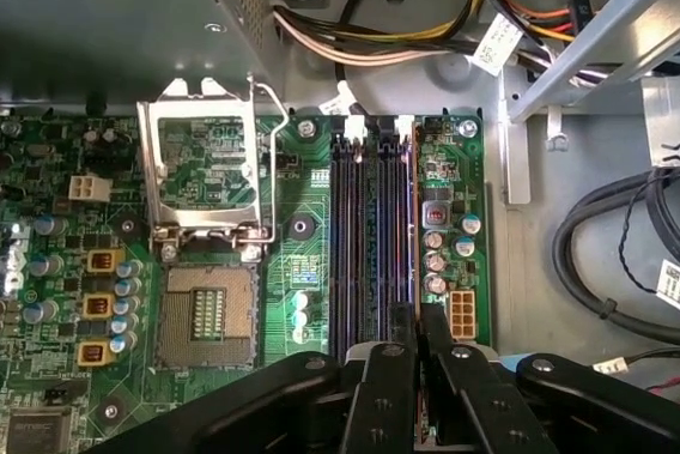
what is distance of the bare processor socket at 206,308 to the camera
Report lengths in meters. The camera is 0.199 m from the bare processor socket at 206,308.
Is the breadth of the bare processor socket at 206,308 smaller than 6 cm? Yep
